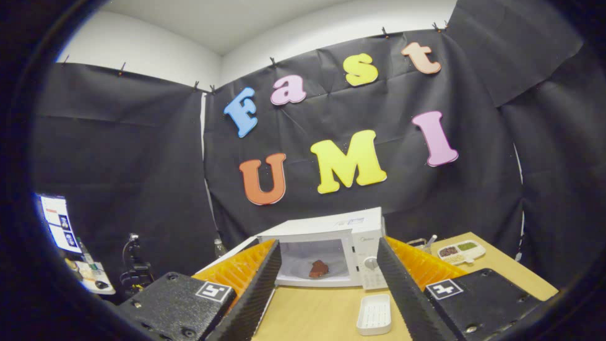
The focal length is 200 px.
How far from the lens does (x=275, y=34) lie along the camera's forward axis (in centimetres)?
168.0

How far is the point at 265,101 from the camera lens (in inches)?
48.12

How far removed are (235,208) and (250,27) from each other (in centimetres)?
222.9

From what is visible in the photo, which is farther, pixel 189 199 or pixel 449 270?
pixel 189 199

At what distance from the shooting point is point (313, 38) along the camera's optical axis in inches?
57.22

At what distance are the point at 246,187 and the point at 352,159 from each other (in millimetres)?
669

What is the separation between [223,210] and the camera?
1.266 metres

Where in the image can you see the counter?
(318, 322)

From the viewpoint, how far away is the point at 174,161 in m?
1.091

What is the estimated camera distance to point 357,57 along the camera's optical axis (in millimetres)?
1007

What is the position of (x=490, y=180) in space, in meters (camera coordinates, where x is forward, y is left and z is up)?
(0.655, -0.915, -0.070)

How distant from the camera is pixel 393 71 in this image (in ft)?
3.005

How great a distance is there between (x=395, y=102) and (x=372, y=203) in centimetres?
61.0

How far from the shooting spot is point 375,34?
98.9 centimetres

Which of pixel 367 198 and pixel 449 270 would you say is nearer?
pixel 449 270

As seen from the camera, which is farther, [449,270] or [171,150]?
[171,150]

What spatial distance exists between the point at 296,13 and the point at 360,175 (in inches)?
84.75

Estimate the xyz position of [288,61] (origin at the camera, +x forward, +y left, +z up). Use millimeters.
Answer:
(1191, 120, 853)
